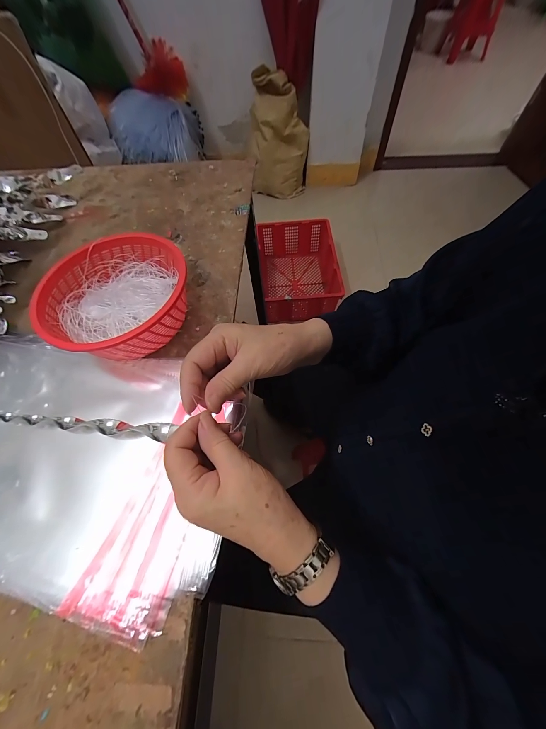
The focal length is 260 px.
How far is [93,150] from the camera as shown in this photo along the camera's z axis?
117.3cm

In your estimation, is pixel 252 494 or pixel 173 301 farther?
pixel 173 301

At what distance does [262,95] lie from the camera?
1348 mm

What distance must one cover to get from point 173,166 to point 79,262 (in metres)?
0.364

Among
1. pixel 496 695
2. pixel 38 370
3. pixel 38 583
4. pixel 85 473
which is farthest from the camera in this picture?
pixel 38 370

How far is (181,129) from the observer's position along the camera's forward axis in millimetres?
1376

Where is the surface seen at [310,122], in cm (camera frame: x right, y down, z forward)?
(20.4, -130.3, 142.2)

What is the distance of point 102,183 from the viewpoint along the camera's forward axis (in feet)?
1.849

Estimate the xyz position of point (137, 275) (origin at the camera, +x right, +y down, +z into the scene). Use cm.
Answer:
(-20.0, -13.2, 39.0)

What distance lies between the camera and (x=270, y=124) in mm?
1470

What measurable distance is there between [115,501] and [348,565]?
0.265 m

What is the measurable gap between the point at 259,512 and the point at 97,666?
0.203 metres

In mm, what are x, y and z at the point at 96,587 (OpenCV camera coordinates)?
(-153, 193, 229)

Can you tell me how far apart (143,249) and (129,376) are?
18.2 cm

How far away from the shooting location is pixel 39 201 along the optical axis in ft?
1.683

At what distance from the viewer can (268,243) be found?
1.381 m

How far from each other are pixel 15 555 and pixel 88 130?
1.603 m

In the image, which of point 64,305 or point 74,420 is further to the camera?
point 64,305

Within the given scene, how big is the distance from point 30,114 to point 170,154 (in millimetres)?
751

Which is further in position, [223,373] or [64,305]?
[64,305]

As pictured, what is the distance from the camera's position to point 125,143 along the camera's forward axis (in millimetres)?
1287

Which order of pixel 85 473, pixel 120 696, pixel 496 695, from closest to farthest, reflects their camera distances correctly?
pixel 496 695 → pixel 120 696 → pixel 85 473

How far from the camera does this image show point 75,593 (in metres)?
0.228
